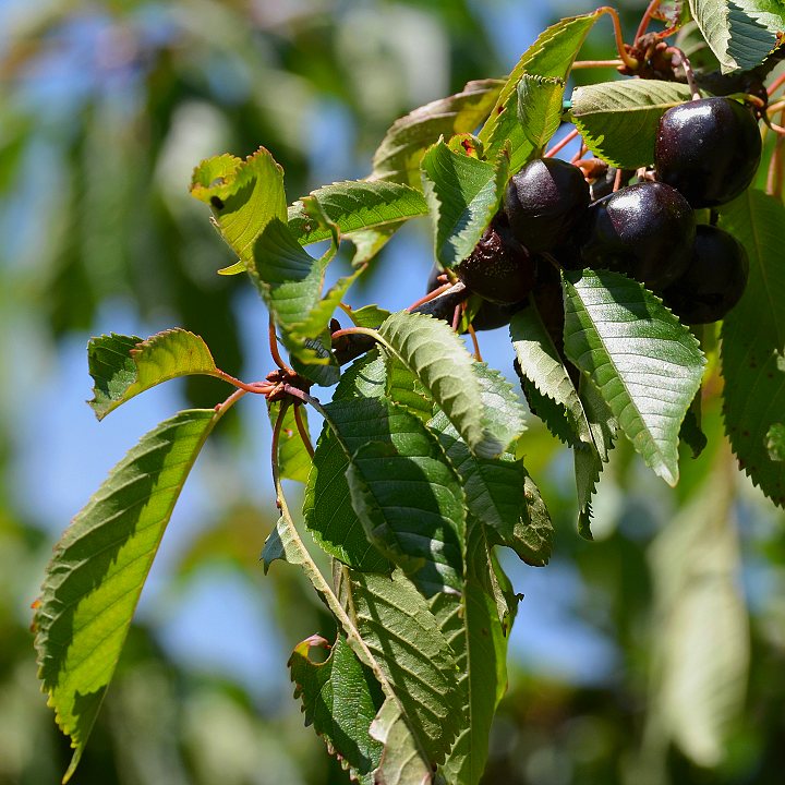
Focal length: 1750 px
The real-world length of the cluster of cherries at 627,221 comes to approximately 7 cm.
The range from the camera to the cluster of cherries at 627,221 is 36 cm.
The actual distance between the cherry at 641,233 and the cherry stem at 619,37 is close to 7 cm.
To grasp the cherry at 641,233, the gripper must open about 2 cm.
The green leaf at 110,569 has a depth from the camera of 38 cm.
